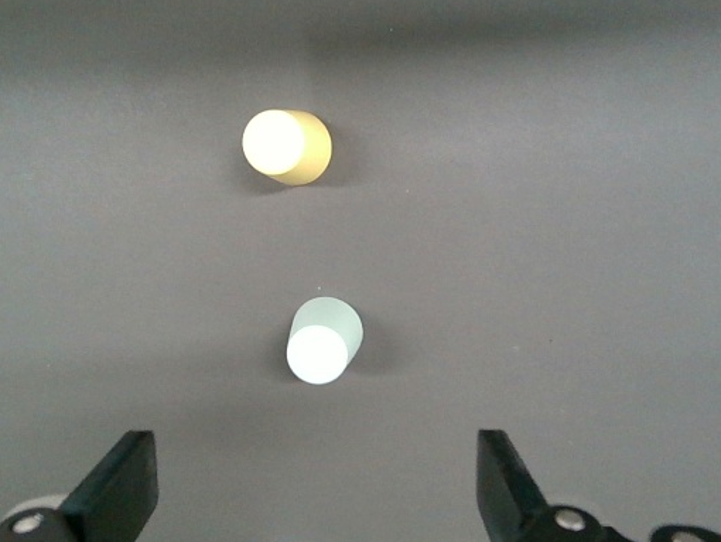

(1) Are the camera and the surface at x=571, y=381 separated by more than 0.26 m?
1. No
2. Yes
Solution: 2. Yes
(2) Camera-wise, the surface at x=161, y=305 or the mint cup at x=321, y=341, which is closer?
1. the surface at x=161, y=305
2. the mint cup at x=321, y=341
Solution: 2. the mint cup at x=321, y=341
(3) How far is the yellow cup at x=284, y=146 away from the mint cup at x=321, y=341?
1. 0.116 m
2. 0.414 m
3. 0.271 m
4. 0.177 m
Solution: 4. 0.177 m
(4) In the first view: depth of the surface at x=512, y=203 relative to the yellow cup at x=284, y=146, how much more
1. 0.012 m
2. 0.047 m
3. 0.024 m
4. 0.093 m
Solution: 4. 0.093 m
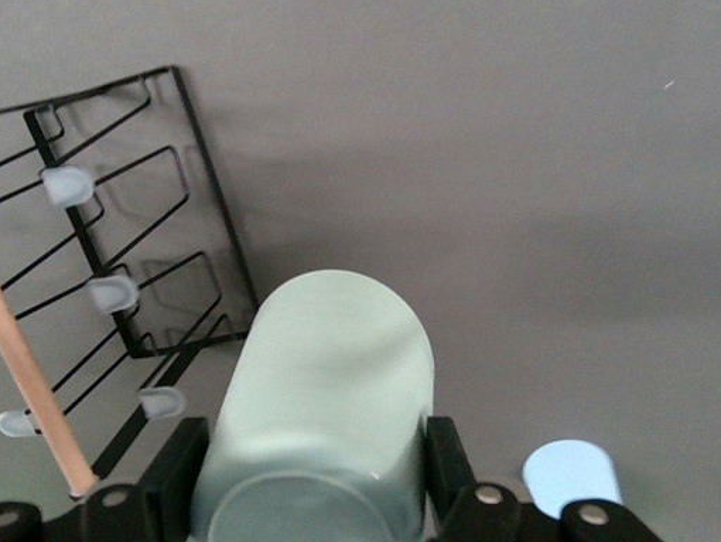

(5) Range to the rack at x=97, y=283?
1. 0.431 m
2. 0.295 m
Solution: 2. 0.295 m
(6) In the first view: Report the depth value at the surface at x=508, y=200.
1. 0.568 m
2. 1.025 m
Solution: 1. 0.568 m
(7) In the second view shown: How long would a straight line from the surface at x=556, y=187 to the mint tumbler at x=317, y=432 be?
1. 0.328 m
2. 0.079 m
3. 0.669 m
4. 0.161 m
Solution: 1. 0.328 m
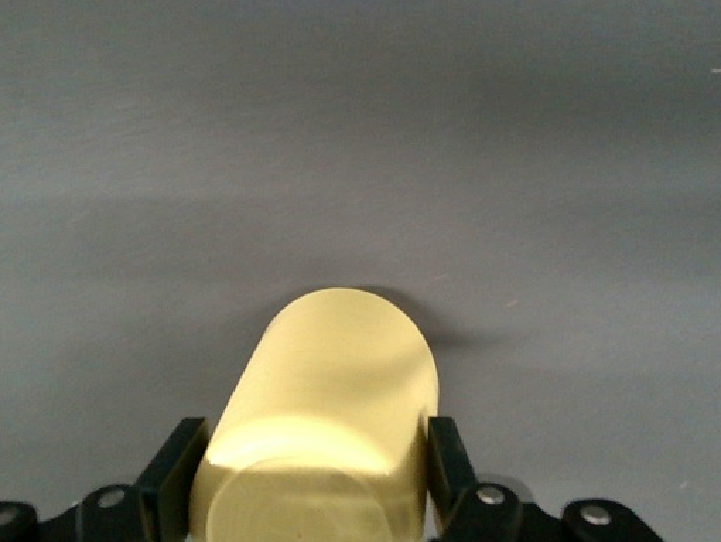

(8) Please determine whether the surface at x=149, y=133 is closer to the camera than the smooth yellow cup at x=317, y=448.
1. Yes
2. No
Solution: 2. No
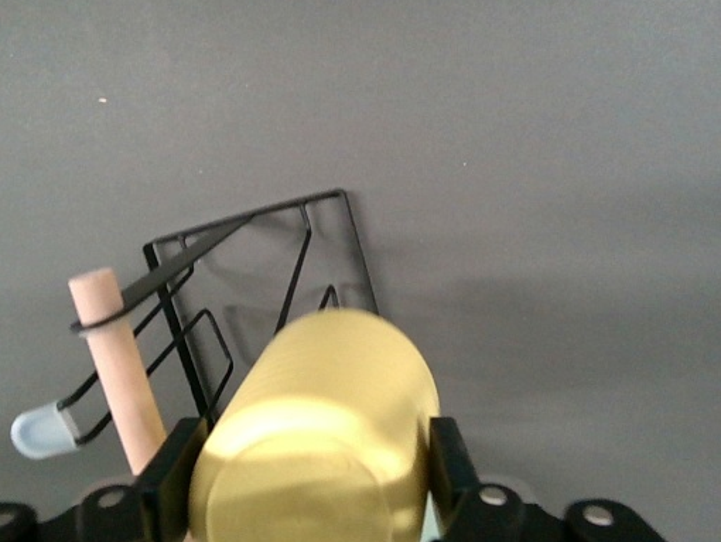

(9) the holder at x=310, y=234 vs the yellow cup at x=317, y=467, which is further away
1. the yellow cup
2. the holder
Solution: 2. the holder
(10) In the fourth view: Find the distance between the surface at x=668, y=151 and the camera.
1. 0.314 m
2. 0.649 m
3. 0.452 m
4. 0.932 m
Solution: 1. 0.314 m
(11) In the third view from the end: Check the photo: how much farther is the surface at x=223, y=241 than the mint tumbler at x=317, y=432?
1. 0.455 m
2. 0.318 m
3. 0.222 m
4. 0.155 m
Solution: 2. 0.318 m
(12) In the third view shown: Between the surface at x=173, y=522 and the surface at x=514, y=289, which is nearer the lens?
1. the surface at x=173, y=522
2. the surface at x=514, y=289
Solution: 1. the surface at x=173, y=522
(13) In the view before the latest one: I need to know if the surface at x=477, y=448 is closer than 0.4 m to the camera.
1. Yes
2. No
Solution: 1. Yes
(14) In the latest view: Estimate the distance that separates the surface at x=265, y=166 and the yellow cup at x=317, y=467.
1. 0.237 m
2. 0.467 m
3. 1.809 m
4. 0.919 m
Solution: 1. 0.237 m
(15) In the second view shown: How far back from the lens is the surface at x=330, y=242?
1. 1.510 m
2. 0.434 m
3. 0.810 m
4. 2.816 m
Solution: 2. 0.434 m
